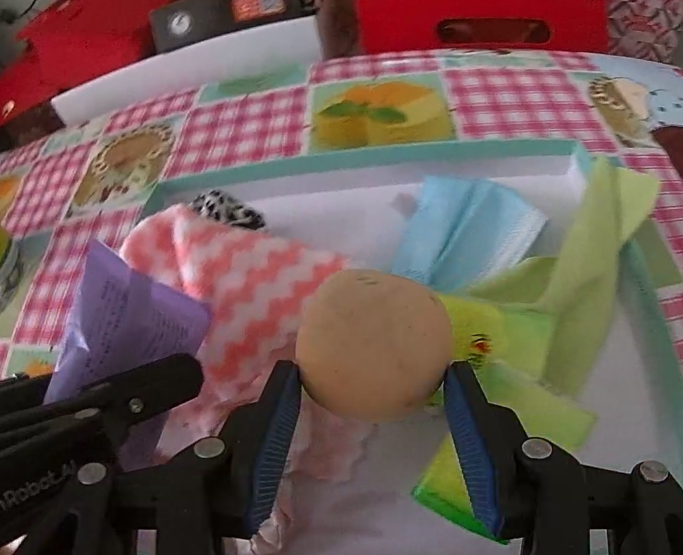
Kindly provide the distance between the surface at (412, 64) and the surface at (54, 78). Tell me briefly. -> I'd say 503 millimetres.
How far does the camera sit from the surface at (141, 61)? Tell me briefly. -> Looks like 420 millimetres.
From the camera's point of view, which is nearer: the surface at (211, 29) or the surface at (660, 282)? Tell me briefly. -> That would be the surface at (660, 282).
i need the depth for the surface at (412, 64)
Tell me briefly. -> Depth: 342 millimetres.
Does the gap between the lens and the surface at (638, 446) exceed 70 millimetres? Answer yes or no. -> Yes
